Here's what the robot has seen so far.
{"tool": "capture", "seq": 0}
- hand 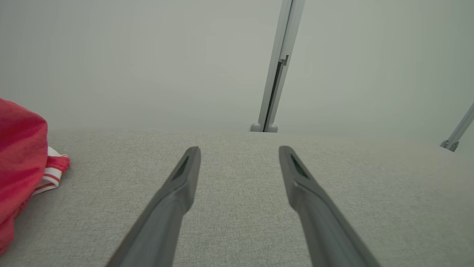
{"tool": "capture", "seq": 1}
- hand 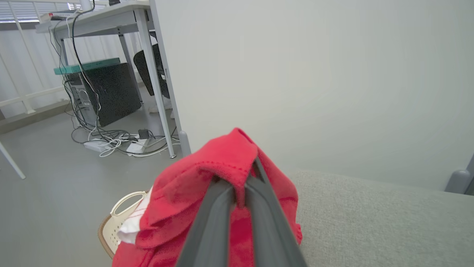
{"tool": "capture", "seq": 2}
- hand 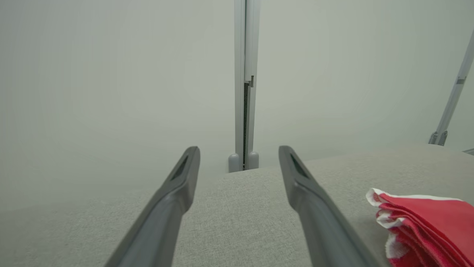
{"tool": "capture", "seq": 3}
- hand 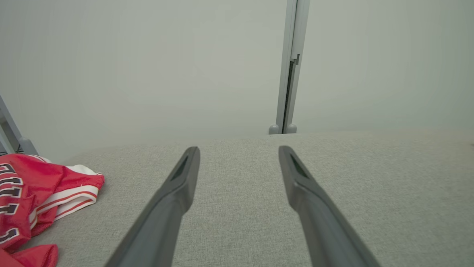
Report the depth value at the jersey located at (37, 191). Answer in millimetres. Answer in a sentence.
It's about 249 mm away.

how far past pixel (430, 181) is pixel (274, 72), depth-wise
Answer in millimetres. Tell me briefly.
Approximately 408 mm.

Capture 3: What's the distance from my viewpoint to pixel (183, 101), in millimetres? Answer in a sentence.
Its depth is about 721 mm.

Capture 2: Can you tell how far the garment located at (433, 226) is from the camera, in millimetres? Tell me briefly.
Roughly 163 mm from the viewpoint.

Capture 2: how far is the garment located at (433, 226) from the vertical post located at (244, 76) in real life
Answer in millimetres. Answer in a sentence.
The distance is about 546 mm.

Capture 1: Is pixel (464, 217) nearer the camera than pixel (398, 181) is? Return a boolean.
true

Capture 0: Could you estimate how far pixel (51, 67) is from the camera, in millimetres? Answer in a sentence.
I'd say 607 mm.

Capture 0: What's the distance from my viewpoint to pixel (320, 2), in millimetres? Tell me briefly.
Roughly 605 mm from the viewpoint.

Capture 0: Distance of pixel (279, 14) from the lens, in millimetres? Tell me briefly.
Roughly 615 mm from the viewpoint.

